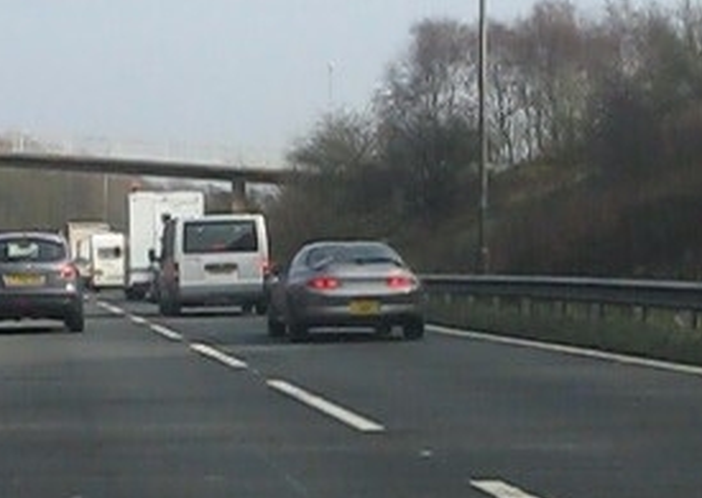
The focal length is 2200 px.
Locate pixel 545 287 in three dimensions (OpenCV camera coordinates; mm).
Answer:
(2829, 557, 32225)

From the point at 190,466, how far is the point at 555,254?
4911cm

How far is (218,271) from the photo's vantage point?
46.1 meters

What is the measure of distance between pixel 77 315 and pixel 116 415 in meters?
18.6

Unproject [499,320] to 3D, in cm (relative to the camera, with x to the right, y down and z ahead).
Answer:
(222, 107, 3313)

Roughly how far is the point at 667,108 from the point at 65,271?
40308 mm

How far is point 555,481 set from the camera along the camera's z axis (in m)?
12.7

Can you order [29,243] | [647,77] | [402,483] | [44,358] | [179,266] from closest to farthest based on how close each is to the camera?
[402,483], [44,358], [29,243], [179,266], [647,77]

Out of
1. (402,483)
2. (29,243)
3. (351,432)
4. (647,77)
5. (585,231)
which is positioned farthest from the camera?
(647,77)

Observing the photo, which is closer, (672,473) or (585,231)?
(672,473)

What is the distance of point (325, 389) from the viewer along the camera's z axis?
2047 cm

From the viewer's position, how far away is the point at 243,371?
77.6 feet

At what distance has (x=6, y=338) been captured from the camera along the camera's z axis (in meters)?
34.8

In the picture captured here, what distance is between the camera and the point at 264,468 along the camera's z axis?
44.7ft

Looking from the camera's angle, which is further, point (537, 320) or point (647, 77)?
point (647, 77)

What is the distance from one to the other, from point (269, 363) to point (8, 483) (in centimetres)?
1216

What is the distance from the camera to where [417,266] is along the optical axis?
230 feet

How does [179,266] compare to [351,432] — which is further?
[179,266]

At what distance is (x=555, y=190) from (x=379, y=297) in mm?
44204

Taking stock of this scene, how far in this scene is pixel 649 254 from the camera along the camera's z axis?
63077 millimetres

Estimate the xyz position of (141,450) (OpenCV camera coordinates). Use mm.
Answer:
(-1410, 1358, 14846)

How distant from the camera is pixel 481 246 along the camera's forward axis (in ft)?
125

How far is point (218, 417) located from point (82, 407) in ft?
5.81
